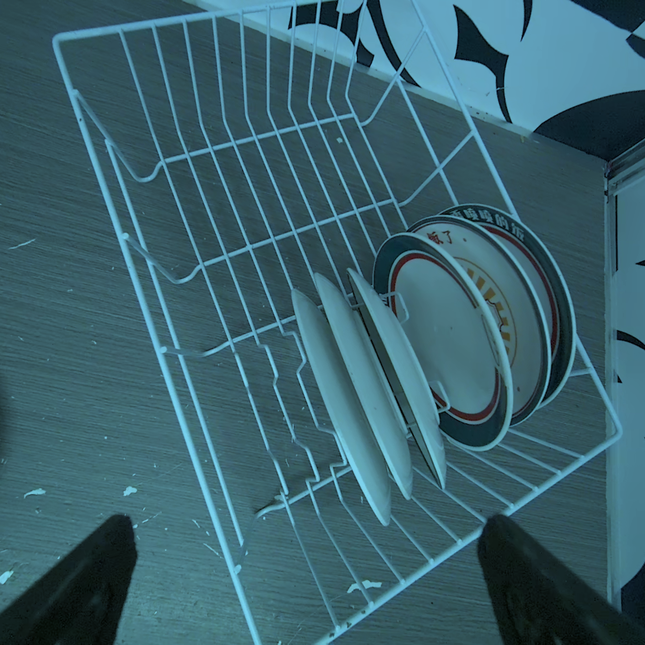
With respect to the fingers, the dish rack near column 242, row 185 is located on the left.
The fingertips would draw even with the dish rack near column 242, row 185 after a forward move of 36.3 centimetres.
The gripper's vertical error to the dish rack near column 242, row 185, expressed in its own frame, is 3.9 centimetres up.
